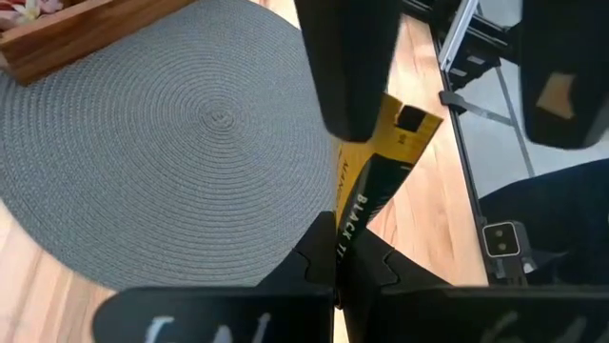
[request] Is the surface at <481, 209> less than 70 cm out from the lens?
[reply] yep
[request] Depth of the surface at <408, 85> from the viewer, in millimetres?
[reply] around 498 mm
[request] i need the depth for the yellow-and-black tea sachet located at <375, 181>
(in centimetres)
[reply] around 6.8 cm
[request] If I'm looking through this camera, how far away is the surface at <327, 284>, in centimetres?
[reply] around 6.0 cm
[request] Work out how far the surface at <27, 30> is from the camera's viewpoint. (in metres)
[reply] around 0.231 m
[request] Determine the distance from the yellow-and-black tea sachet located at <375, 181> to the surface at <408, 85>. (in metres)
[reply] around 0.478 m
